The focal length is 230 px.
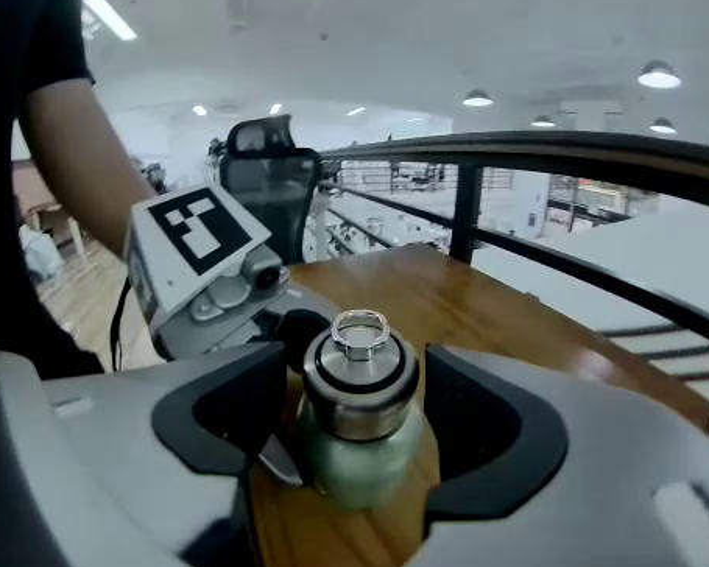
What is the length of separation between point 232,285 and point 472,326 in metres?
0.308

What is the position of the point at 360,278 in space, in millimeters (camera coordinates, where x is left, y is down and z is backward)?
(-12, -10, -438)

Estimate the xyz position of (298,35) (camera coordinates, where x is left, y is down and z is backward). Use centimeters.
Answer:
(87.6, -363.9, -222.0)

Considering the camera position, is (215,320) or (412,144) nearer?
(215,320)

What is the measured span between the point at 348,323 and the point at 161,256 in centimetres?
10.2

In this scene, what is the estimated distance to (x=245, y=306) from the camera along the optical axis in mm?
144

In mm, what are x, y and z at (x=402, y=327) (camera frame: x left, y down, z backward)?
(-66, 62, -323)

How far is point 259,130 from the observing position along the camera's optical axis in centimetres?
79.9

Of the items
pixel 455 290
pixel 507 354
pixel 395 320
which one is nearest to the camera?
pixel 507 354

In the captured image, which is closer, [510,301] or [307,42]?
[510,301]

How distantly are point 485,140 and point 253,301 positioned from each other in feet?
1.777

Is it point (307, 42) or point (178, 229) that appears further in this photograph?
point (307, 42)

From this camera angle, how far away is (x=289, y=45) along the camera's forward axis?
7.724 ft

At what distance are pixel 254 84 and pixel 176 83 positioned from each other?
4.403ft

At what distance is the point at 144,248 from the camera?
9.3cm

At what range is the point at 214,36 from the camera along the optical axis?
74.29 inches

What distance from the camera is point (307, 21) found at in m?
2.038

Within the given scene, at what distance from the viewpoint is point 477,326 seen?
12.48 inches

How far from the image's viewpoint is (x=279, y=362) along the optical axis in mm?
94

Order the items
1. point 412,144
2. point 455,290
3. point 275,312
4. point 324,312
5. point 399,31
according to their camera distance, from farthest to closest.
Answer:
1. point 399,31
2. point 412,144
3. point 455,290
4. point 324,312
5. point 275,312

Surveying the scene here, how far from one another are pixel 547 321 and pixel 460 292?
0.150m

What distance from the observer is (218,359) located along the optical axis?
0.239ft
